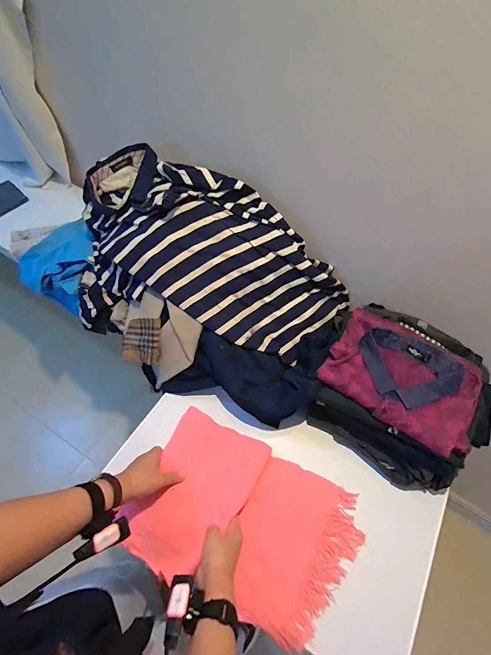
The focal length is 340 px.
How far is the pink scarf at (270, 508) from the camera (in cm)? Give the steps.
Edge pixels: (164, 446), (356, 557)
Real size ≈ 39.7 cm
Size in pixels = √((356 − 164)² + (557 − 446)²) = 222 px
Depth = focal length × real size / size in pixels = 340 × 39.7 / 222 = 60.8 cm
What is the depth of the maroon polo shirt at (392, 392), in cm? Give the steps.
Edge pixels: (325, 359), (472, 446)
Real size ≈ 31.8 cm
Size in pixels = √((472 − 325)² + (446 − 359)²) = 171 px
Depth = focal length × real size / size in pixels = 340 × 31.8 / 171 = 63.2 cm
